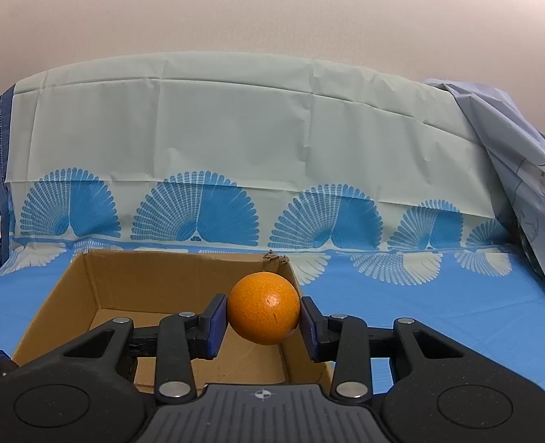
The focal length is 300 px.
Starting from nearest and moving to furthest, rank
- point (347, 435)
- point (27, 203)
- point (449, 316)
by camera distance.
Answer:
point (347, 435)
point (449, 316)
point (27, 203)

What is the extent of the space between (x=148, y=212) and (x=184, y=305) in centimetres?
26.7

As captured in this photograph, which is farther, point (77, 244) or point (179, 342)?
point (77, 244)

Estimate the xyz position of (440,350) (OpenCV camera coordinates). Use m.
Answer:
(0.050, 0.037, 0.072)

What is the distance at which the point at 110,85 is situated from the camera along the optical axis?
0.53 meters

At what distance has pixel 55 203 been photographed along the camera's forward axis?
0.55m

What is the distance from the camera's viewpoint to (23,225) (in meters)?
0.53

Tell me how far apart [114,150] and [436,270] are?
768mm

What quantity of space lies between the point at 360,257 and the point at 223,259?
15.11 inches

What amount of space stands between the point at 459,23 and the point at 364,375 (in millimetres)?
1172

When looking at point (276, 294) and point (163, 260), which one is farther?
point (163, 260)

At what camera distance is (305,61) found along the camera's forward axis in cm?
60.9

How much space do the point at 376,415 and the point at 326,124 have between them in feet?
2.12

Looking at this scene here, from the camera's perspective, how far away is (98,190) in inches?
22.35

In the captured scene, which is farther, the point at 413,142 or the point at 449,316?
the point at 413,142

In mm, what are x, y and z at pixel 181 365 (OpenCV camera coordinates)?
(-22, 35, 65)

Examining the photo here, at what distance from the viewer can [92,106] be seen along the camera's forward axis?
1.744 feet

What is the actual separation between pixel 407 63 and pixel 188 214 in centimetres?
76.2

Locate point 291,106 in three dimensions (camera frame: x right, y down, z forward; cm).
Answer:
(4.1, -24.7, 61.5)

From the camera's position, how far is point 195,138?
1.938 ft

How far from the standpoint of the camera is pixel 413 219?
71.2 centimetres

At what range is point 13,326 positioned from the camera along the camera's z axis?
0.34m

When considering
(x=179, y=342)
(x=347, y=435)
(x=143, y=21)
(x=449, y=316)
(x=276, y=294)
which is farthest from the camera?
(x=143, y=21)
